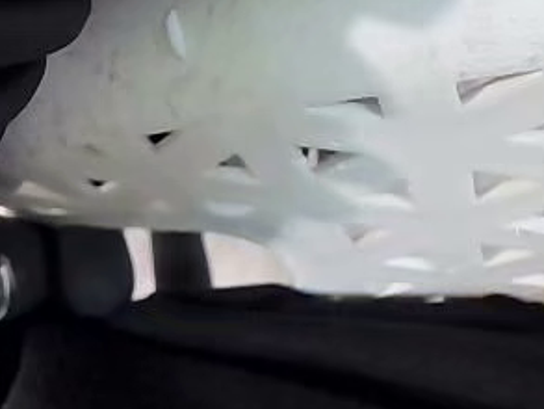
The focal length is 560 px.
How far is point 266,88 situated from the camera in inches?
2.58

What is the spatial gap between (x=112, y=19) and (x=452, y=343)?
80 millimetres

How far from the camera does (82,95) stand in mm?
72

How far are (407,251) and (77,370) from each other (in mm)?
58

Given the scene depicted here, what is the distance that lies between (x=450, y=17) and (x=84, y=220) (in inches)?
2.65

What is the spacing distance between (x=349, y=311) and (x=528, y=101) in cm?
5.6

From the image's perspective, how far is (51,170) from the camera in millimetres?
84

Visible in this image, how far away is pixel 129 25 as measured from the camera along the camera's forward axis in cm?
6.3

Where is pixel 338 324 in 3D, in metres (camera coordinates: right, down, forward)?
(0.012, 0.022, 0.105)

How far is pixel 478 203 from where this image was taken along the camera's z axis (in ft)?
0.267

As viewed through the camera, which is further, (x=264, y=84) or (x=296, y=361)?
(x=296, y=361)

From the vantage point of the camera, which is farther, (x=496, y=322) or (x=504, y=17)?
(x=496, y=322)

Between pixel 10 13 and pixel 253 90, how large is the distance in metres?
0.027

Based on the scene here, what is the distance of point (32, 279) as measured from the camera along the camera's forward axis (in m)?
0.095

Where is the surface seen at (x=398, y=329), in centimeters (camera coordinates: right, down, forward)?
(2.3, 2.3, 10.6)

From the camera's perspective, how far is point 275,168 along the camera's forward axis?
0.256 feet

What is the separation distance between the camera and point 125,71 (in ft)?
0.222

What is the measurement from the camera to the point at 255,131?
7.2 centimetres

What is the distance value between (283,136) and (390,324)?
0.050 meters

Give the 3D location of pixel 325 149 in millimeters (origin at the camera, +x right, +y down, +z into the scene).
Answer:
(7, -7, 74)
